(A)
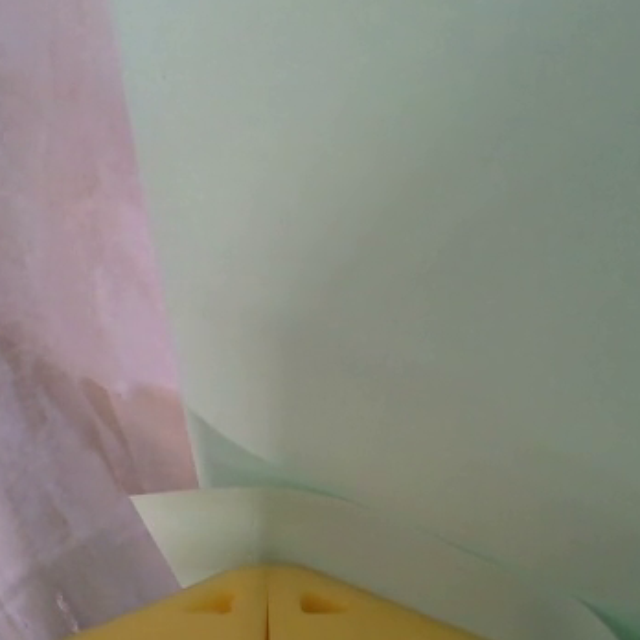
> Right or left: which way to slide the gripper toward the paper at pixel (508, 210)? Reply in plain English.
Right, no doubt.
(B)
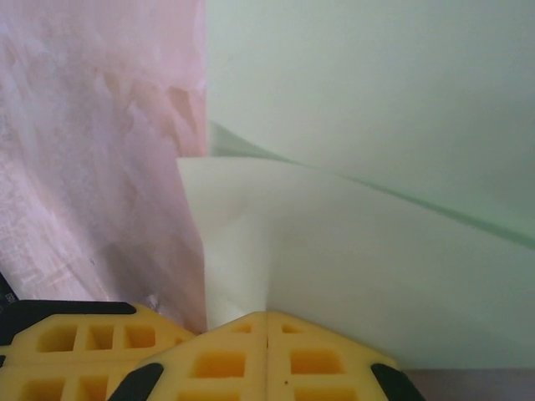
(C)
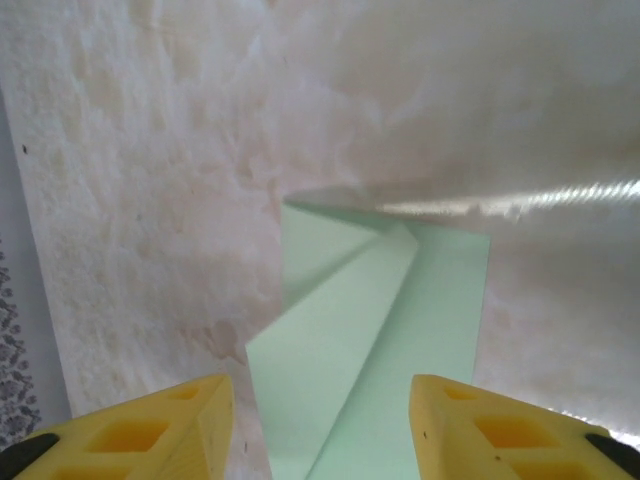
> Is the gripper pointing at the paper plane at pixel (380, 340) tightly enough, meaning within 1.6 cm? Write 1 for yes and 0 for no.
0
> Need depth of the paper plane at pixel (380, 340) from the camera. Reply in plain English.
Depth: 15.5 cm.
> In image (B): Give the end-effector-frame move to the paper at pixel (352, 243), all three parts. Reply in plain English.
Move the gripper 1.7 cm right, 3.5 cm up and 1.1 cm back.
